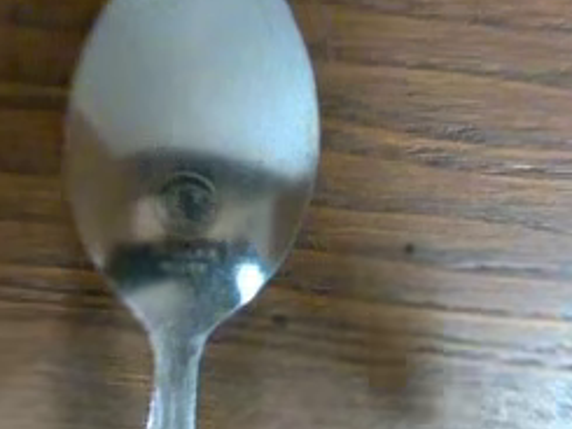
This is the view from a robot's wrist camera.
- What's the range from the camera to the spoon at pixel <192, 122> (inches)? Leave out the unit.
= 3.3
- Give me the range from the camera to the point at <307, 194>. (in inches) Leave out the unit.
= 3.6
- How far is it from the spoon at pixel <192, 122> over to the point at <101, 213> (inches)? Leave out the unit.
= 0.6
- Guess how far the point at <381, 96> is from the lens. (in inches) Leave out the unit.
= 3.8
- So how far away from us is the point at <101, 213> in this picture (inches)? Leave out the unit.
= 3.4
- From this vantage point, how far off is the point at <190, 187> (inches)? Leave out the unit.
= 3.4
